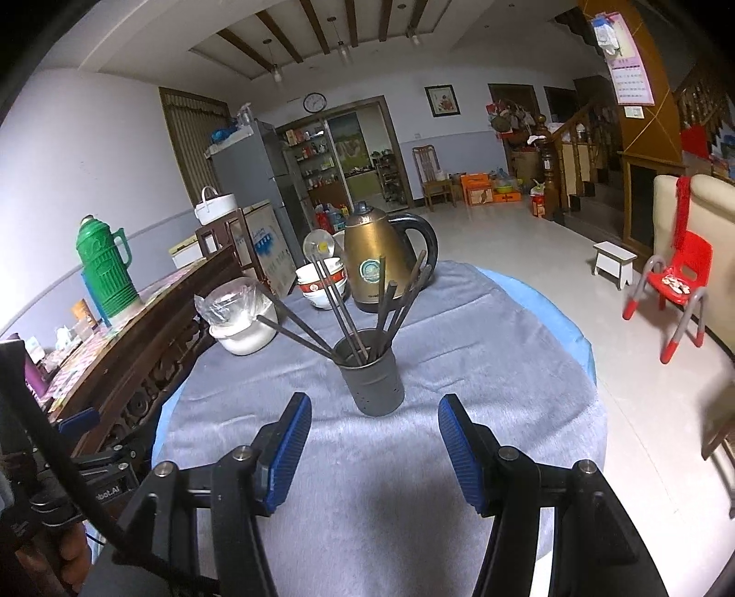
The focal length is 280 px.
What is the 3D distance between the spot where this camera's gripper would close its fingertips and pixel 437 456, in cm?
22.9

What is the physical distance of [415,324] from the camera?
549mm

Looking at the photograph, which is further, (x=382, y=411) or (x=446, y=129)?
(x=446, y=129)

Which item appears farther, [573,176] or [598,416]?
[573,176]

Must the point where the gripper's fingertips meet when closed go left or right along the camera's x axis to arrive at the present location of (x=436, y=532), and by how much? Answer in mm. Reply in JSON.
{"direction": "right", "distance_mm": 65}

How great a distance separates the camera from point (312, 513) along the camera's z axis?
0.911 ft

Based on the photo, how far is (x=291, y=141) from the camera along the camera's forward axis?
3.774 m

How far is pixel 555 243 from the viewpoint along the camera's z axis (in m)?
2.066

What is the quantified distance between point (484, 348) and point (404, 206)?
4669 mm

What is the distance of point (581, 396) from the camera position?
28.8cm

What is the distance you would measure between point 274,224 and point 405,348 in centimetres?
243.8

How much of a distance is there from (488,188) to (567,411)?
4279 millimetres

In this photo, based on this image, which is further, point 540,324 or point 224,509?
point 540,324

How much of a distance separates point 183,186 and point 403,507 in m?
2.850

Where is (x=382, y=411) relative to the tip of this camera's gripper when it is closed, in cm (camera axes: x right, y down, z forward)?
(1.4, 8.5, 25.0)

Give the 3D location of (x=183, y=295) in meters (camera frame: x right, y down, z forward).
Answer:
(-0.550, -0.081, 0.687)

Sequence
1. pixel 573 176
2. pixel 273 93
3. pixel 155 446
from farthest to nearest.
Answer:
pixel 273 93 > pixel 573 176 > pixel 155 446

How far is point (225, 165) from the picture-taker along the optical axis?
7.856ft

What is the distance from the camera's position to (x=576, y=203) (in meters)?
2.262

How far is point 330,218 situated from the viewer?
4082 millimetres

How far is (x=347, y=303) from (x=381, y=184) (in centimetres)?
462.5

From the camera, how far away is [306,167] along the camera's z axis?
13.579 ft

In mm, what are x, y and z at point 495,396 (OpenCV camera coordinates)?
(169, 99, 354)

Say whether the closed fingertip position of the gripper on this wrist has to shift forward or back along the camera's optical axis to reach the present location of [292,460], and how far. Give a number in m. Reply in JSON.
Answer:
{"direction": "back", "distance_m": 0.038}

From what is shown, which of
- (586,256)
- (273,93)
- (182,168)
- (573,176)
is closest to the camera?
(586,256)

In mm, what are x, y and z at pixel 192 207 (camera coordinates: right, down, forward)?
(-1677, -1085, 2087)

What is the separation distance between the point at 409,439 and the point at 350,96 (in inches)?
190.98
